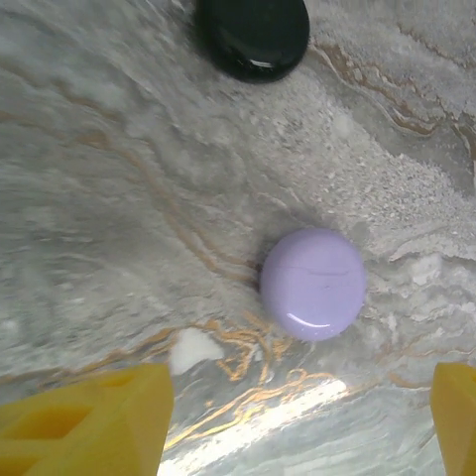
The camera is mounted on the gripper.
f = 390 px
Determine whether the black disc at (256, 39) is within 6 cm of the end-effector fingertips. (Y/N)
N

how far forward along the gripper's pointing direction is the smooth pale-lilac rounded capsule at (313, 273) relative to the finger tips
7.2 cm

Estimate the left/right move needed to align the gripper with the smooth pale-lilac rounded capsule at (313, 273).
0.6 cm to the right

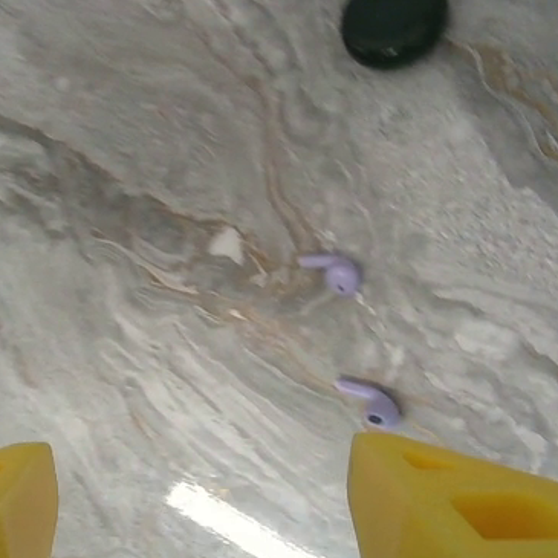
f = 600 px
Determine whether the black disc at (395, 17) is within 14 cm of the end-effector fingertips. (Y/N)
N

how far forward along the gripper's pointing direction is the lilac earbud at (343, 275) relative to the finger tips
17.4 cm

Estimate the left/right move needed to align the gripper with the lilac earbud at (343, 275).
6.8 cm to the right

